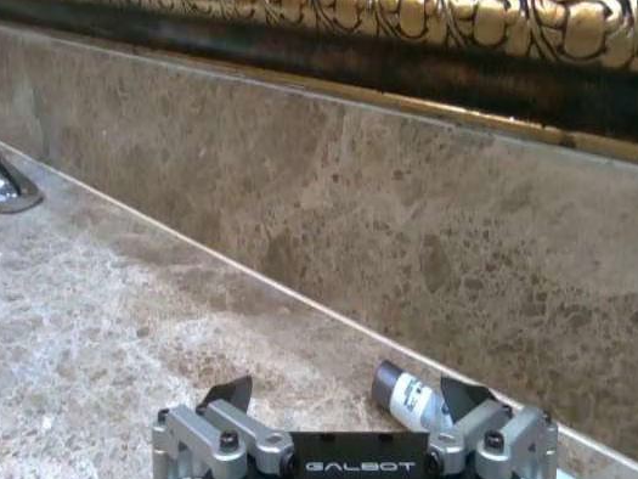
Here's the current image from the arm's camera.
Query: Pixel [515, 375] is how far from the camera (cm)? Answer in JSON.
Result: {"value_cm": 24}
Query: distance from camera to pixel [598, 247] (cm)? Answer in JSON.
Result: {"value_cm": 20}
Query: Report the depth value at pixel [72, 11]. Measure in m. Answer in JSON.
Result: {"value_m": 0.38}
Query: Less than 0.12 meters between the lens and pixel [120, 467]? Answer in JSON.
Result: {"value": false}
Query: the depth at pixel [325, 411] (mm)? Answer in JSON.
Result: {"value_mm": 241}
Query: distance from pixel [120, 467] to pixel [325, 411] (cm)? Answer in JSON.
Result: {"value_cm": 12}
